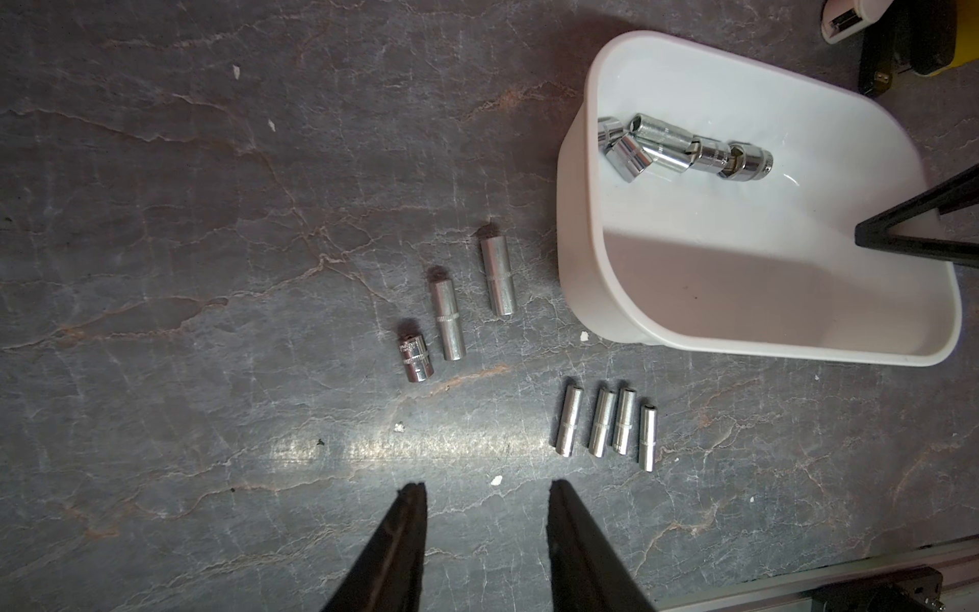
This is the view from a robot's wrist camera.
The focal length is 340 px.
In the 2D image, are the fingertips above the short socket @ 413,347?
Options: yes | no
no
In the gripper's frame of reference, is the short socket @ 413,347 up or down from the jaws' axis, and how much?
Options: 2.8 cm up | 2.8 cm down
2.8 cm down
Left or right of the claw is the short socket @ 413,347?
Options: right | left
left
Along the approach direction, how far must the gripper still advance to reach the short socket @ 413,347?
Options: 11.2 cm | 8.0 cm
11.2 cm
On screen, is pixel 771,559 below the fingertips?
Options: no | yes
yes
